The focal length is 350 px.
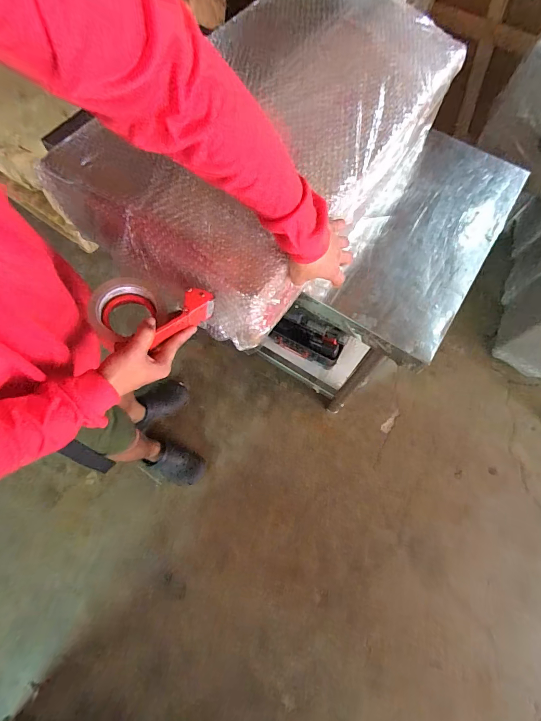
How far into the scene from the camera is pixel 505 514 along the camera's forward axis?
4.033 ft

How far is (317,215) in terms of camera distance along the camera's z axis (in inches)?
17.37

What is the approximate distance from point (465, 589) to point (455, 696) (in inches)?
11.35

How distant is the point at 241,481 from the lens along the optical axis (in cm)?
127.0

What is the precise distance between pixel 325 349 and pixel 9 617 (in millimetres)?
1281

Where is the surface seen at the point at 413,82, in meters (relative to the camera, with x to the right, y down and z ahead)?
(0.261, -0.507, 0.642)

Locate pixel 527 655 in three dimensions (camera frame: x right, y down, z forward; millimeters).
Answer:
(780, 895, 1069)

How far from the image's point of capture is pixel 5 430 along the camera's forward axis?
389 millimetres

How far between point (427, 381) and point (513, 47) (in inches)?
53.10

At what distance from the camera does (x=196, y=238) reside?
49.5cm

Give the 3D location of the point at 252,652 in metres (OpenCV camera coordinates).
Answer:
(-0.060, 0.943, 1.137)

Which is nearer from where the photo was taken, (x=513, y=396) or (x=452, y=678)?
(x=452, y=678)

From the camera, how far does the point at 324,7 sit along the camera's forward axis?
0.679 m

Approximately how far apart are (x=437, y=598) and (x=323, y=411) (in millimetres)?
720

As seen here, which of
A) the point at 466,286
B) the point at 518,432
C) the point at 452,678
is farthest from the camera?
the point at 518,432

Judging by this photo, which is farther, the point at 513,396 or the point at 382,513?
the point at 513,396

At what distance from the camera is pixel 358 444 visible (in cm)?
131.7

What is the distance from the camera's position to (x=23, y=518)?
114.4 centimetres

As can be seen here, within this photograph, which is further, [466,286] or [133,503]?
[133,503]

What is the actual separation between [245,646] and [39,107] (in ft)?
6.612

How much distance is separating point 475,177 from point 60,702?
1.869 m

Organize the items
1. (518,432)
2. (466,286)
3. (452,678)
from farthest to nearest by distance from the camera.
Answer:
1. (518,432)
2. (452,678)
3. (466,286)

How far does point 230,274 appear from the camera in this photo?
0.489 meters
